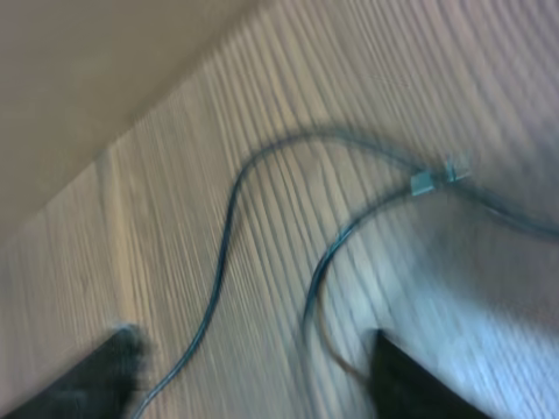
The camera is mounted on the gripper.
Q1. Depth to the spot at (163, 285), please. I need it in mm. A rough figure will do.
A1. 301

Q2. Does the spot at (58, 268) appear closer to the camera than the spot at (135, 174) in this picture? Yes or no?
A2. No

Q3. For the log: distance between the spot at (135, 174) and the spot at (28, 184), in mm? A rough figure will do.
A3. 137

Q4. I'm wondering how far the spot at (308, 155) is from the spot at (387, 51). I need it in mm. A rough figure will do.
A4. 70

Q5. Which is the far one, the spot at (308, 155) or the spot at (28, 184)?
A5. spot at (28, 184)

